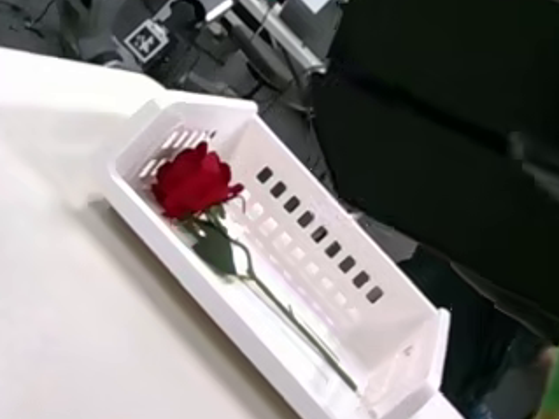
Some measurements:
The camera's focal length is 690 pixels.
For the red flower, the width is 7.9 cm.
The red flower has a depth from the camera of 69.3 cm.
